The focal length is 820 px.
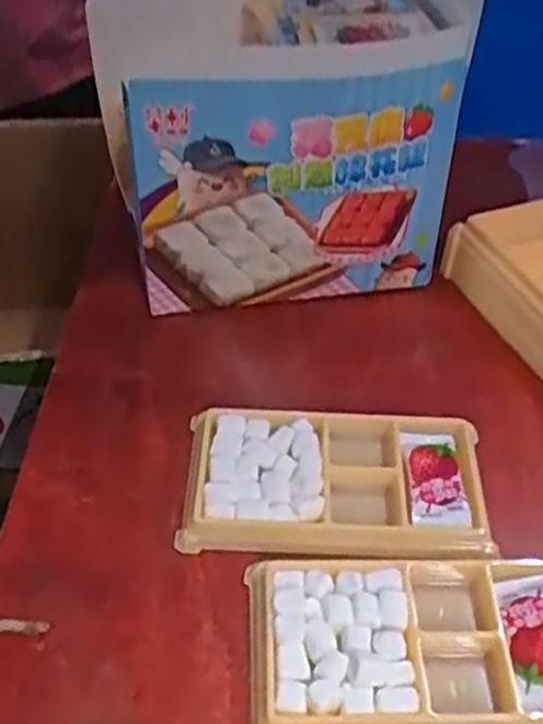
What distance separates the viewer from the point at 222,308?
47.0 cm

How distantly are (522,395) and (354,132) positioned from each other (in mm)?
159

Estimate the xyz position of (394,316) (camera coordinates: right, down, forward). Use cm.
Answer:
(7.2, -2.6, 47.8)

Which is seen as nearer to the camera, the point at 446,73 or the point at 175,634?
the point at 175,634

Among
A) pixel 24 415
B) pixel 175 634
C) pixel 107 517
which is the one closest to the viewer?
pixel 175 634

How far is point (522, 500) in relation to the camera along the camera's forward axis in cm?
38.7

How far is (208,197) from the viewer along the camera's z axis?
1.372 ft

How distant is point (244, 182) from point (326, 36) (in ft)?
0.260

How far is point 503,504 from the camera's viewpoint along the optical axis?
0.386m

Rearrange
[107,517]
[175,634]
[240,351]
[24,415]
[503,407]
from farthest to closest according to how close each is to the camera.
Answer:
[24,415]
[240,351]
[503,407]
[107,517]
[175,634]

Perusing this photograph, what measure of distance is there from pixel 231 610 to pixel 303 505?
5.6 centimetres

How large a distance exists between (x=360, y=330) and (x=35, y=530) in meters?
0.211

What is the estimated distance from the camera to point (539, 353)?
438 millimetres

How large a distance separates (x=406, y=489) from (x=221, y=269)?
16.2cm

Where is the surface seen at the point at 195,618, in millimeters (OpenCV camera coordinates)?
(-31, 106, 330)

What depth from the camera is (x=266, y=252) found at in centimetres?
44.6

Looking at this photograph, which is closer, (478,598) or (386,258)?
(478,598)

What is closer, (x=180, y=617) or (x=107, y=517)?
(x=180, y=617)

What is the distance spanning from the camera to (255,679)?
0.300 metres

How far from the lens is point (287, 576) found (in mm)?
329

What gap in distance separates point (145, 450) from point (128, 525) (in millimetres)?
46

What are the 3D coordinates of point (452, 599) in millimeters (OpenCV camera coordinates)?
(76, 99, 333)

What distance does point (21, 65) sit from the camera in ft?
3.026
